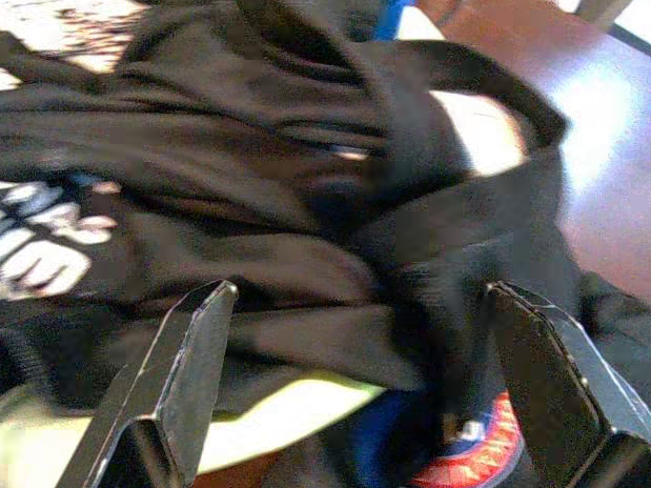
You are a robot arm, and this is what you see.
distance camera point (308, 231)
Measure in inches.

6

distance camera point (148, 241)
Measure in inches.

6

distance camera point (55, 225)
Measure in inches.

6

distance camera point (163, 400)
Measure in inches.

3

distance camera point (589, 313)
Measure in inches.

8

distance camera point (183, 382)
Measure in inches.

3

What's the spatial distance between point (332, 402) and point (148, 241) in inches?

3

